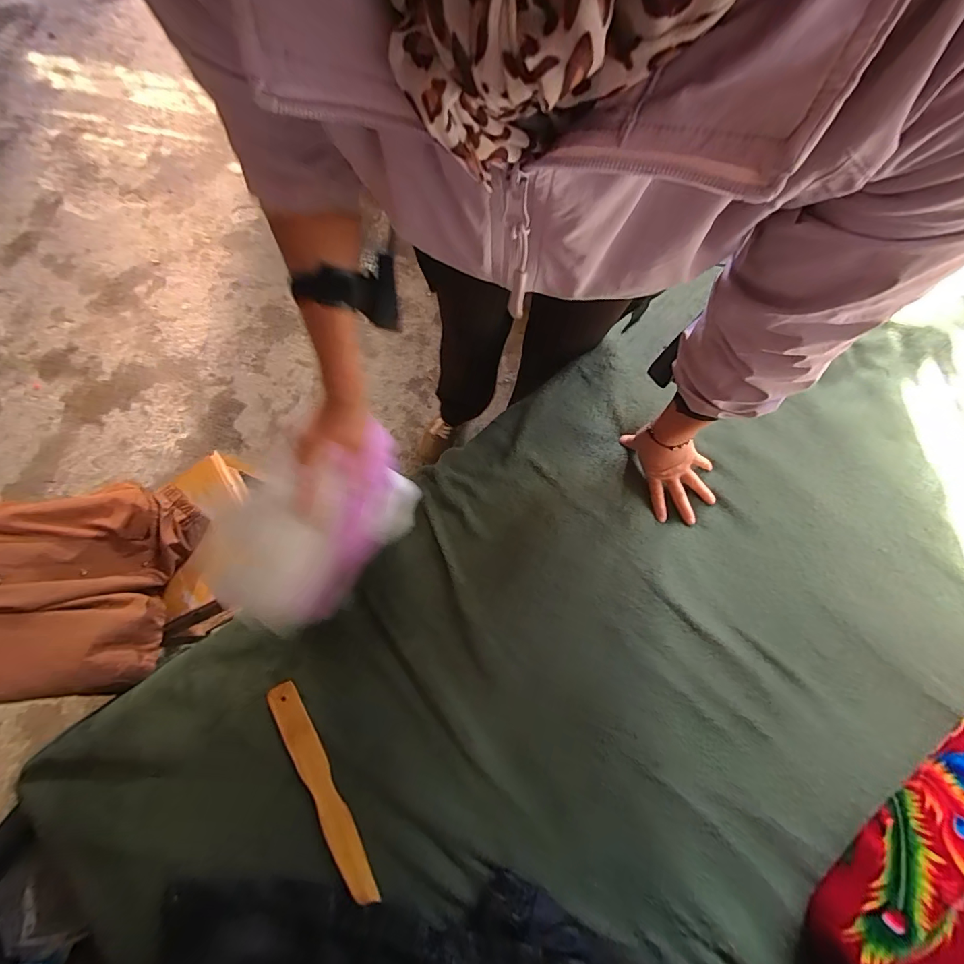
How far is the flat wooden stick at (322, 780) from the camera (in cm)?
49.3
